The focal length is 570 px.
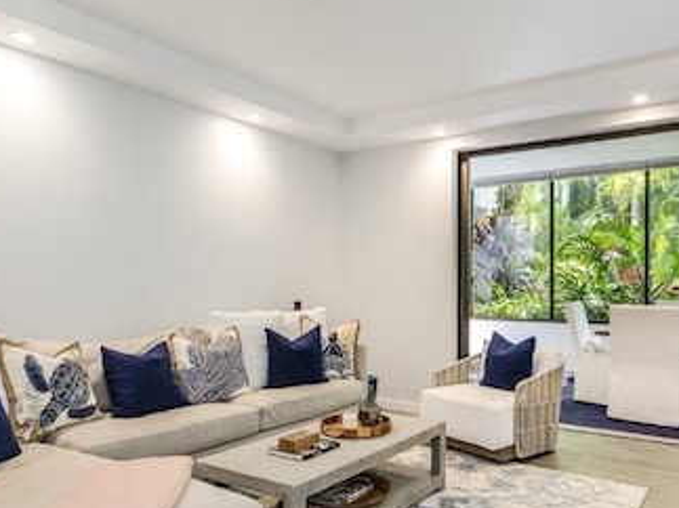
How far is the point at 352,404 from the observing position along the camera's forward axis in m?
4.30

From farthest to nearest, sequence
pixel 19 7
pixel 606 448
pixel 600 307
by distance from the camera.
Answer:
pixel 600 307 > pixel 606 448 > pixel 19 7

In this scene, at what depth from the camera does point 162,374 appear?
11.3 ft

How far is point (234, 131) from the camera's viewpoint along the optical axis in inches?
192

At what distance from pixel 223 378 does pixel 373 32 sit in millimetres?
2383

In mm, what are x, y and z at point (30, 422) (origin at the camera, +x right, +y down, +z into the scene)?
(-1467, 829, 2935)

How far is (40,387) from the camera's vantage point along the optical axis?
3028 millimetres

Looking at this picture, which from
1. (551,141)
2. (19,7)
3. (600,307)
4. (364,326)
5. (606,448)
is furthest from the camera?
(600,307)

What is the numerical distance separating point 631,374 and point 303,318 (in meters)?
2.79

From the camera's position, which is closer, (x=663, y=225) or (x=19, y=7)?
(x=19, y=7)

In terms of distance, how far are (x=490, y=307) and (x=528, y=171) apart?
1942mm

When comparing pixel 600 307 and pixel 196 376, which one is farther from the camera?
pixel 600 307

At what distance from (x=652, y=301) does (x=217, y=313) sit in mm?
5222

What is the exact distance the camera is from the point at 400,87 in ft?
14.8

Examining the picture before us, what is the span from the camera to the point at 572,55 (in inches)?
148

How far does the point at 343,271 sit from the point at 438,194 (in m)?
1.31

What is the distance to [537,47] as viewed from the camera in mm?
3665

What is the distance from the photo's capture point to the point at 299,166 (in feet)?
18.0

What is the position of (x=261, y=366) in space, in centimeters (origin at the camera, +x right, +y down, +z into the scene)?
(-53, 82, 419)

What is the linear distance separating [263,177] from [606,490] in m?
3.61

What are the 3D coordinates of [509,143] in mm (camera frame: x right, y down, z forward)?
(1535, -972, 4938)

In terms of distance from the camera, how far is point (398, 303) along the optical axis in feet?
18.0

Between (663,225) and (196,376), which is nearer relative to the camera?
(196,376)
